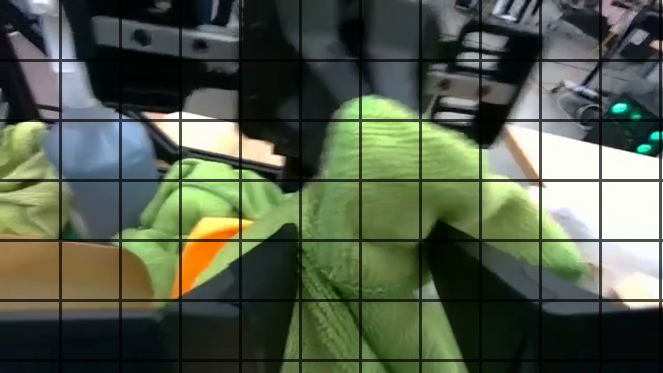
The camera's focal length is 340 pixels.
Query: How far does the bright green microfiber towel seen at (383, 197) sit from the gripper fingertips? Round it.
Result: 3 cm
